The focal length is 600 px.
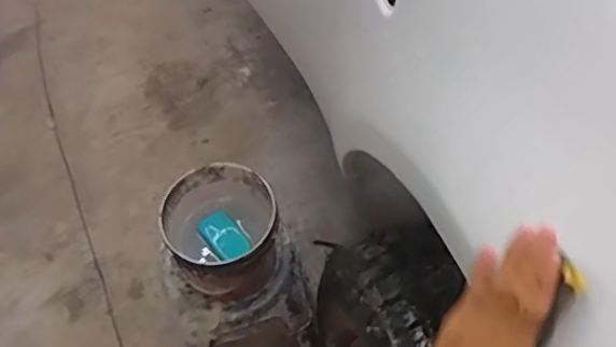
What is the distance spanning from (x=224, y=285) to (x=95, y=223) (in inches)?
37.76

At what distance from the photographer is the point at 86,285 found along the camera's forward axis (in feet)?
5.818

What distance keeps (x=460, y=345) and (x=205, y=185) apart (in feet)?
2.396

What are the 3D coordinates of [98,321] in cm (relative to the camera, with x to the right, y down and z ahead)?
(-59.3, 41.9, 171.0)

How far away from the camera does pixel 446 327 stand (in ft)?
1.740

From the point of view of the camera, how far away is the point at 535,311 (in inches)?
18.14

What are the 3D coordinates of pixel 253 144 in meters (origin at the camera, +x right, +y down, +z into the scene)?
(-0.186, -0.097, 2.062)

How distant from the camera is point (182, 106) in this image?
7.038 feet

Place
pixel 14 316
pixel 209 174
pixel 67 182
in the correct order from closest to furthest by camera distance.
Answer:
pixel 209 174, pixel 14 316, pixel 67 182

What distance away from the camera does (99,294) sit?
1759 millimetres

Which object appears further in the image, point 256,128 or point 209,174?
point 256,128

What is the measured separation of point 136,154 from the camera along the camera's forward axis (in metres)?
2.019

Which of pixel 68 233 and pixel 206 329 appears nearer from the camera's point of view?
pixel 206 329

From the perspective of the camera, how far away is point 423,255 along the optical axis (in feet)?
3.052

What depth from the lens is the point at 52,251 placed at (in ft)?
6.034

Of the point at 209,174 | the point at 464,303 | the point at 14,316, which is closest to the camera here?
the point at 464,303

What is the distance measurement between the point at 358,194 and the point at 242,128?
491 mm

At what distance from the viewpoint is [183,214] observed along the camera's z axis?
115.4cm

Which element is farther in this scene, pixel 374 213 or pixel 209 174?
pixel 374 213

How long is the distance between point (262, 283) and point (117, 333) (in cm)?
71.1

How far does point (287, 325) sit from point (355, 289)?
0.349m

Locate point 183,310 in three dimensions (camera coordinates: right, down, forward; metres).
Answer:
(-0.239, 0.264, 1.163)

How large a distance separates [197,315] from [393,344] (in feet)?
1.531
